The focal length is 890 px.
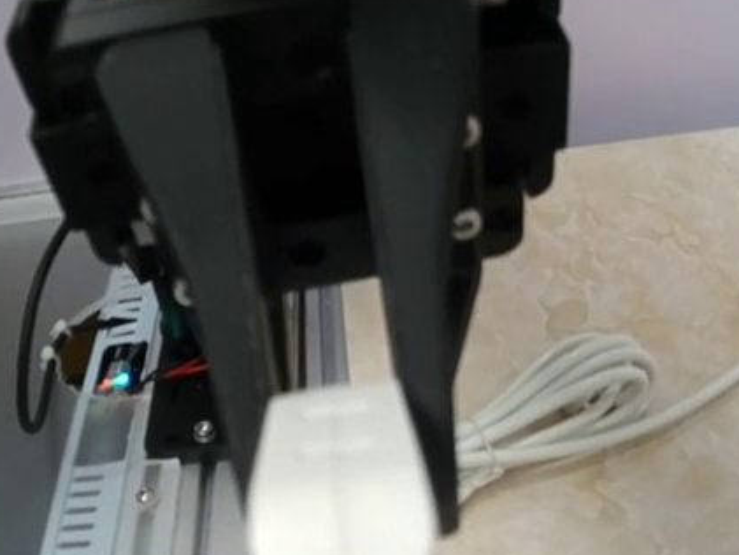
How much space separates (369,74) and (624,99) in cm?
62.0

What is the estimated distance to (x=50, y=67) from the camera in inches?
5.46

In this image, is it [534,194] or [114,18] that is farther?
[534,194]

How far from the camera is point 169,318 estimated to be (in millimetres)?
529

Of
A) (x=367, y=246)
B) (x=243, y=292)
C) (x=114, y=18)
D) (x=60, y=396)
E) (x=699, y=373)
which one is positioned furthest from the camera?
(x=60, y=396)

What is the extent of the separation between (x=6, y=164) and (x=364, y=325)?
364 millimetres

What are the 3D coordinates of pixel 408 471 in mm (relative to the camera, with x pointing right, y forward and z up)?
(4, 80, -18)

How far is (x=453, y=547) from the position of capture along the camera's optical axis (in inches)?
16.15

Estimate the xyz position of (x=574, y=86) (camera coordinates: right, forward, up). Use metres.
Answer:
(0.163, 0.692, 0.150)

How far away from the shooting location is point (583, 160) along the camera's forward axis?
25.84 inches

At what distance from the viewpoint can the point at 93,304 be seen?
0.58 metres

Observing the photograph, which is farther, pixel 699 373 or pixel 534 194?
pixel 699 373

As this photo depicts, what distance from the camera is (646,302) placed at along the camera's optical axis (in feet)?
1.73

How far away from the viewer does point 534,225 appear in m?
0.60

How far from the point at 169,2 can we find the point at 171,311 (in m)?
0.40

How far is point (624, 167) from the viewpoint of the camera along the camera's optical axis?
0.64 meters

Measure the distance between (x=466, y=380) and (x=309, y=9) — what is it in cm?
37.9

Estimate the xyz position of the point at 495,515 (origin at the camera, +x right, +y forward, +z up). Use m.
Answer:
(0.061, 0.422, -0.114)

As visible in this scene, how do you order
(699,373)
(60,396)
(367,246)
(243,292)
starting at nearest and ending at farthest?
(243,292)
(367,246)
(699,373)
(60,396)

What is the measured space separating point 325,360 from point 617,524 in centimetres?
19.2

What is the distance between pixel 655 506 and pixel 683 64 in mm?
406

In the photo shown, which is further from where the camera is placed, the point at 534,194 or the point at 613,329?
the point at 613,329

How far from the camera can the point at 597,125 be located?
2.346 ft
